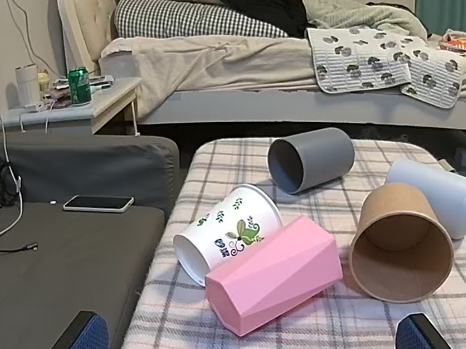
If this camera image were flipped horizontally once, which side of the brown paper cup at pixel (399,252) would the phone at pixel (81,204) be on: left or right?
Answer:
right
If a caption for this image read 'the grey cup at pixel (305,161) is on the right, the brown paper cup at pixel (399,252) is on the left', would the caption contain an error?
Answer:
yes
If your eyes travel up the frame, which of the phone or the pink cup at pixel (266,280) is the final one they meet?
Answer:
the phone
If the items were listed from top to bottom as they appear in the image, would the phone come before the pink cup at pixel (266,280)?
Answer:
yes
Which way should the camera pan to push the phone further from the centre of the view, right or left?
Answer:
right
To move the grey cup at pixel (305,161) to the centre of the picture, should it be slid left or right?
Answer:
left
